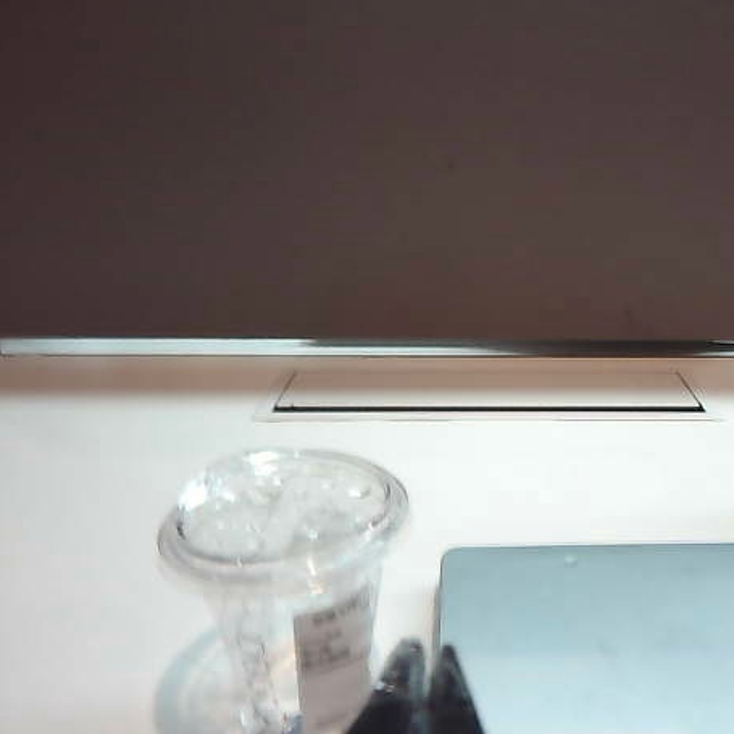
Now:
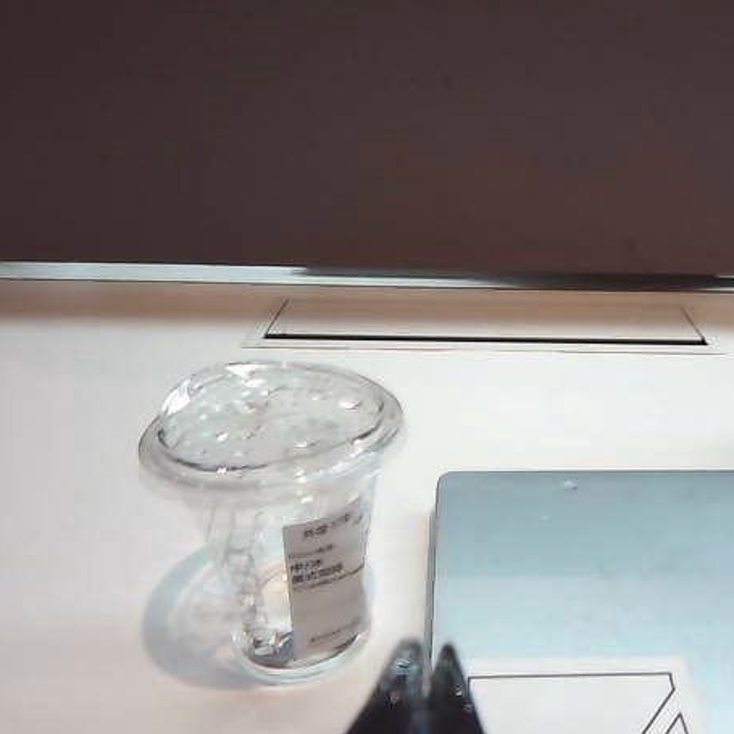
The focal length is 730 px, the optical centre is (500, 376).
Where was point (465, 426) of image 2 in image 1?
[468, 499]
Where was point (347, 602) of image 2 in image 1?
[354, 686]
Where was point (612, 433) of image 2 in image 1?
[612, 503]
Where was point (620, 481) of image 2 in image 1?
[620, 555]
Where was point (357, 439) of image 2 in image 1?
[365, 529]
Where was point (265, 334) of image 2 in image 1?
[274, 407]
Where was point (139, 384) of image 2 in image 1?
[152, 460]
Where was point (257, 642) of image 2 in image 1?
[266, 726]
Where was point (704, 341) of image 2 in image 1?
[701, 407]
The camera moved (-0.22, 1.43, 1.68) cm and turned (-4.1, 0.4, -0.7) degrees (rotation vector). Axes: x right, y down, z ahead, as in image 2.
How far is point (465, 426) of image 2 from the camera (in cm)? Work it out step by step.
In image 1: (468, 499)
Lens distortion: small
Without the rotation = (468, 499) rotated by (4.1, -0.4, 0.7) degrees = (462, 445)
Parallax in y = 445 - 426 = 19 px
Pixels from centre = 445 - 376 = 69 px
Depth = (focal length * move down - pixels from centre * move ahead) / parallax = (730 * 1.43 - 69 * 1.68) / 19 = (1043.9 - 115.92) / 19 = 927.98 / 19 = 48.8 cm
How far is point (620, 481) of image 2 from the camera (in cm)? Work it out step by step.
In image 1: (620, 555)
Lens distortion: small
Without the rotation = (620, 555) rotated by (4.1, -0.4, 0.7) degrees = (611, 502)
Parallax in y = 502 - 481 = 21 px
Pixels from centre = 502 - 376 = 126 px
Depth = (focal length * move down - pixels from centre * move ahead) / parallax = (730 * 1.43 - 126 * 1.68) / 21 = (1043.9 - 211.68) / 21 = 832.22 / 21 = 39.6 cm
